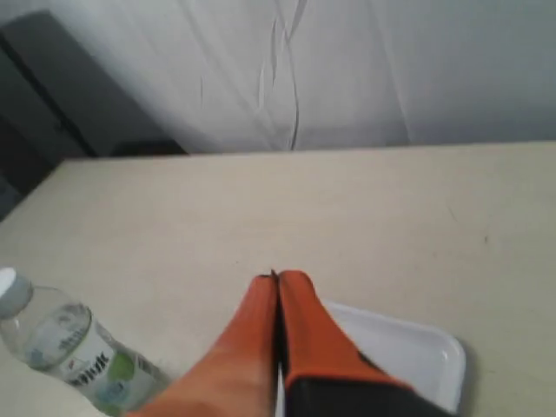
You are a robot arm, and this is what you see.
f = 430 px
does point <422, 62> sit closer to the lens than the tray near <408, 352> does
no
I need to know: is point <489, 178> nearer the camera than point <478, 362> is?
no
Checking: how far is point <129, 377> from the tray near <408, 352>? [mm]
292
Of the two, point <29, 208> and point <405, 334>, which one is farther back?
point <29, 208>
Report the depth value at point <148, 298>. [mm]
617
